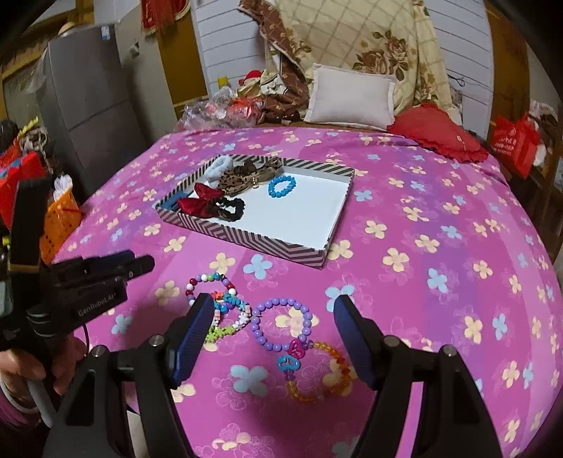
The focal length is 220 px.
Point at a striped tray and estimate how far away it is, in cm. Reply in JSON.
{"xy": [292, 252], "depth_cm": 27.0}
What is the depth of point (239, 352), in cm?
20.8
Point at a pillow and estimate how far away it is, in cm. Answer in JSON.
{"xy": [345, 97], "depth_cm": 76.7}
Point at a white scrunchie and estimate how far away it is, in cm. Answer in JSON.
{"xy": [221, 164], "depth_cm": 43.2}
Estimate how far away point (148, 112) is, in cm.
136.1
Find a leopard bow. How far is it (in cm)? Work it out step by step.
Pixel: (243, 177)
Edges: (221, 189), (280, 158)
Apparent size = √((280 − 221)² + (189 − 158)²) = 67 px
True size ≈ 13.4 cm
Distance = focal length × true size / apparent size = 220 × 13.4 / 67 = 44.0 cm
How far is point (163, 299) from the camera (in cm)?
26.7
